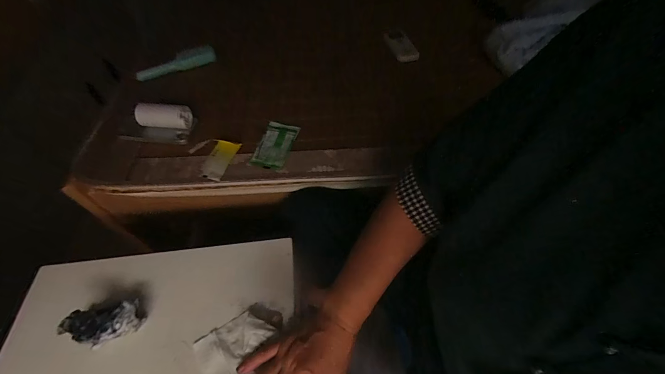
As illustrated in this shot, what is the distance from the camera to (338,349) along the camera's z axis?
35.1 cm

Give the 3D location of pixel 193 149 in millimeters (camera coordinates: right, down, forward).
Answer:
(-271, -72, 582)

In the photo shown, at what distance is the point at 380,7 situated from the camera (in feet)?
1.114

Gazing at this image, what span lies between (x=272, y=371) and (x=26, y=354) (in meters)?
0.343

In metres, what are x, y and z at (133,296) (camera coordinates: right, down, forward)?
(-0.284, 0.157, 0.427)

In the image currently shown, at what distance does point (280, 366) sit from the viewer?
0.351 m

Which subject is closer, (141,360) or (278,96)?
(141,360)

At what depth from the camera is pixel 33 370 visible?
39.3 centimetres

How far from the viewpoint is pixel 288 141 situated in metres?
0.590

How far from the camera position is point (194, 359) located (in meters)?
0.382

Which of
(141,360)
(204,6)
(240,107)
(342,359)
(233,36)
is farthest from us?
(240,107)

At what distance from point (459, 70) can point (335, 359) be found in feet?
1.591

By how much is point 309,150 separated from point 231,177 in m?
0.153

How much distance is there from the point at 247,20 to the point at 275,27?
0.054m

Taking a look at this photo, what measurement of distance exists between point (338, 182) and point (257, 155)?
6.41 inches

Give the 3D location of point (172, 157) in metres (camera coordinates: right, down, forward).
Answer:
(-0.311, -0.057, 0.581)

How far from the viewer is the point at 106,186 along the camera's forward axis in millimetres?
546

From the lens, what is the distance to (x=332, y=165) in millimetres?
561

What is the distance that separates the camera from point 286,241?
471mm

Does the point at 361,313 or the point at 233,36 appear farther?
the point at 233,36

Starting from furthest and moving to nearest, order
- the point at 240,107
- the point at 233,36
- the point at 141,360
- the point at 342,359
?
the point at 240,107 > the point at 233,36 > the point at 141,360 > the point at 342,359

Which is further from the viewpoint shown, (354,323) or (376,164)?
(376,164)

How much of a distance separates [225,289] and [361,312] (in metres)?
0.201
